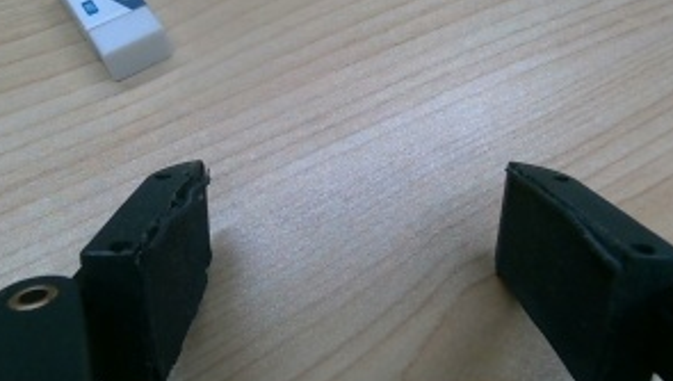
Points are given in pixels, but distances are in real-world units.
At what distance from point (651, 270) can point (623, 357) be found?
0.013 meters

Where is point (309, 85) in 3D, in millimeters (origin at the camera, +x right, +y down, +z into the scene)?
(-7, -28, 130)

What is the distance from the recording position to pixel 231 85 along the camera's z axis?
12.8 centimetres

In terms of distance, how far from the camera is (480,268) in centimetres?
10.9

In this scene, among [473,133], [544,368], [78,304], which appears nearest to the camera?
[78,304]

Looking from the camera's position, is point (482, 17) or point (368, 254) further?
point (482, 17)

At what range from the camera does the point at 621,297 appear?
6.6cm

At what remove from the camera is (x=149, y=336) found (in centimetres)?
6.8

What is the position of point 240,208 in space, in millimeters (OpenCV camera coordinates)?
(-22, 4, 112)

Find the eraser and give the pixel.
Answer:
(106, 7)

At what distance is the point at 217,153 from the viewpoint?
11.8cm

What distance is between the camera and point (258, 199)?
0.372ft

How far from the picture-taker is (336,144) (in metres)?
0.122

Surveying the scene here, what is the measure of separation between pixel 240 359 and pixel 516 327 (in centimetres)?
5.6

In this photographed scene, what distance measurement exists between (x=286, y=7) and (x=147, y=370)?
10.9 cm

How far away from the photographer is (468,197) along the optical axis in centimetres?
11.7

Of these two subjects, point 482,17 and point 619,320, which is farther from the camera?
point 482,17

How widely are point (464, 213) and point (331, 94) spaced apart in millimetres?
45
